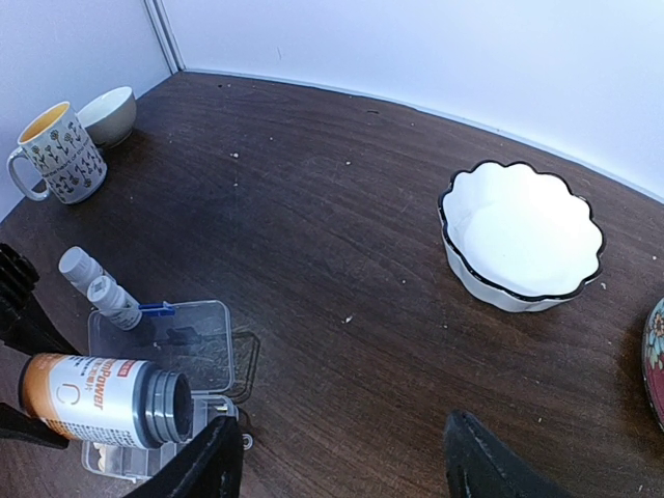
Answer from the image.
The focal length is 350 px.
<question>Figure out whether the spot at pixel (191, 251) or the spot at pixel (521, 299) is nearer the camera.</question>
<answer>It's the spot at pixel (521, 299).</answer>
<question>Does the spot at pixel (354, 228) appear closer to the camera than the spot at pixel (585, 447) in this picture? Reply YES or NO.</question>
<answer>NO.</answer>
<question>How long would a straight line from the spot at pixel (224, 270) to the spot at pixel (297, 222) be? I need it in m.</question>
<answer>0.079m or so.</answer>
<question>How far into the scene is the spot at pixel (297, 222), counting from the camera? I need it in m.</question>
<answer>The camera is 0.324m from the spot at pixel (297, 222).</answer>
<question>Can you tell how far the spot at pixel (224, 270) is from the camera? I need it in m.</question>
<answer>I'd say 0.300m.</answer>
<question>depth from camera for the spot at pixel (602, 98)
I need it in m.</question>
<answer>Looks like 0.290m.</answer>
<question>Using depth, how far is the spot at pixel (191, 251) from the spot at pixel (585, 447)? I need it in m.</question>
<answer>Around 0.369m, point to point.</answer>
